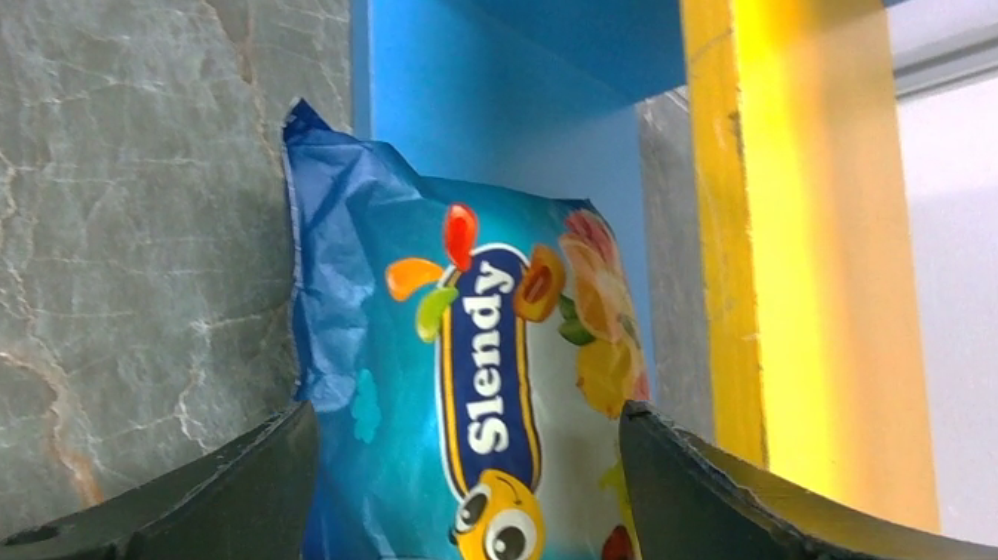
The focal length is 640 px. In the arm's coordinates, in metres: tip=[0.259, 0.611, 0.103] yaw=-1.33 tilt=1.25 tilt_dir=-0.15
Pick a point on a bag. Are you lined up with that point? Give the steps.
Bag: pixel (466, 329)
Where the gripper would land if lowered straight down: (374, 420)
Error right in the image ≈ 0.023 m
Error up in the image ≈ 0.027 m
Image right, in the arm's axes = (cos(yaw), sin(yaw)) = (cos(-1.33), sin(-1.33)) = (0.238, -0.971)
Image up, in the arm's axes = (-sin(yaw), cos(yaw)) = (0.971, 0.238)
Move = error right × image right + error up × image up = 0.023 × (0.238, -0.971) + 0.027 × (0.971, 0.238) = (0.032, -0.016) m
Target = tip + move = (0.259, 0.611) + (0.032, -0.016) = (0.291, 0.595) m
Distance to move = √(0.032² + (-0.016)²) = 0.036 m
Lined up (within 0.02 m)? 0.036 ≥ 0.02, so no
